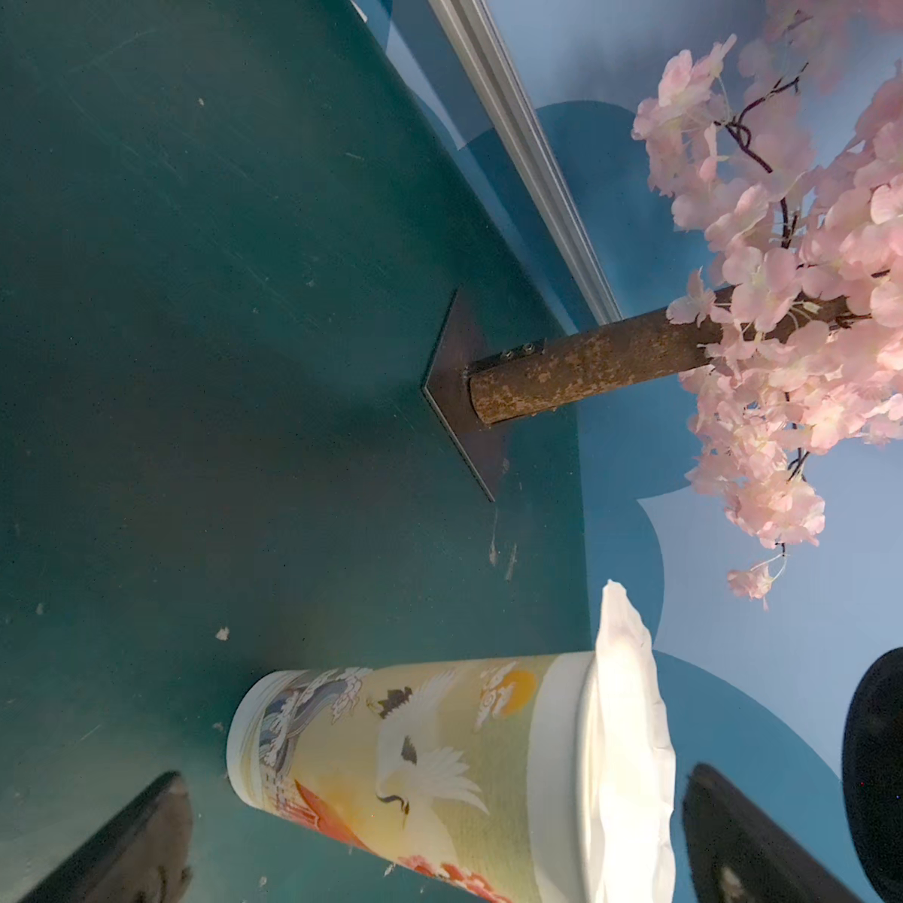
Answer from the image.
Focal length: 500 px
Aligning the claw with the crane-print cup in the tool frame takes 0.5 cm to the left and 6.9 cm down.
Projected onto the approach axis, the distance from the fingertips to the crane-print cup comes to 4.7 cm.
